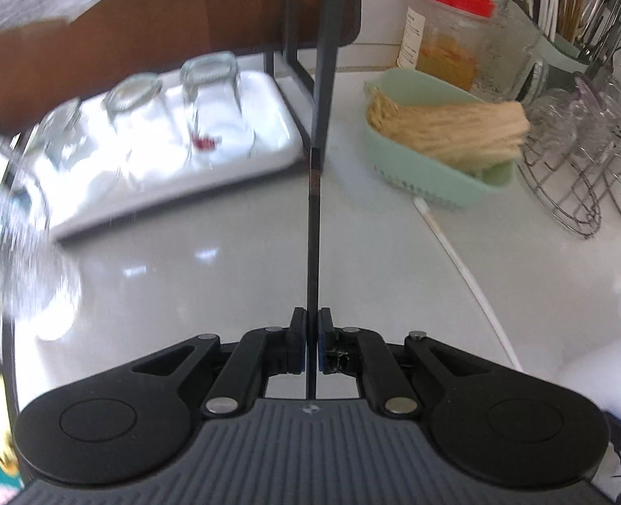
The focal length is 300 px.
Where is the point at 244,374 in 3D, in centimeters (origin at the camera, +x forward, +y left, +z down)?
(7.1, 1.7, 3.1)

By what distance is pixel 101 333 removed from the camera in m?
0.182

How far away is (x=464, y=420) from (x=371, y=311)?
159mm

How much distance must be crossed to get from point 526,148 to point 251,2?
1.168 ft

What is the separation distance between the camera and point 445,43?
0.239 metres

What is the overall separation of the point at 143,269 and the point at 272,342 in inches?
6.28

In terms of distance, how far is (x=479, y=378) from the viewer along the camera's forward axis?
63mm

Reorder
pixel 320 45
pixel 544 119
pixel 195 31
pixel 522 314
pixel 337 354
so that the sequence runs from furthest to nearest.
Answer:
pixel 544 119 > pixel 522 314 > pixel 195 31 > pixel 320 45 > pixel 337 354

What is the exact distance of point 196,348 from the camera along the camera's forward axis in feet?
0.276

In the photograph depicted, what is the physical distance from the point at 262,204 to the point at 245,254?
4.6 cm

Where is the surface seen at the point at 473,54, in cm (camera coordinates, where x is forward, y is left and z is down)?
(25.3, -18.4, -22.2)

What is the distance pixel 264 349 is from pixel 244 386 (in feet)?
0.074

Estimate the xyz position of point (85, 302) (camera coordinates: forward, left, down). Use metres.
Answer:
(0.190, 0.177, 0.040)

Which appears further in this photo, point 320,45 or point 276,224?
point 276,224

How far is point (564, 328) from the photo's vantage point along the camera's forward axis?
0.207 m

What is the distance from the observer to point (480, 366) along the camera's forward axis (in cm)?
7.1

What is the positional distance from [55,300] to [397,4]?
1.485 ft

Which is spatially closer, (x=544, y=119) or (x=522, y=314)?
(x=522, y=314)

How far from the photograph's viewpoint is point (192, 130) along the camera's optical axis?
22.5cm

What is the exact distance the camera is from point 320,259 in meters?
0.223

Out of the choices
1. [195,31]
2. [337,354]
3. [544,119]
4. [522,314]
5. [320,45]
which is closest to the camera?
[337,354]

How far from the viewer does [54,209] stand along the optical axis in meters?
0.199
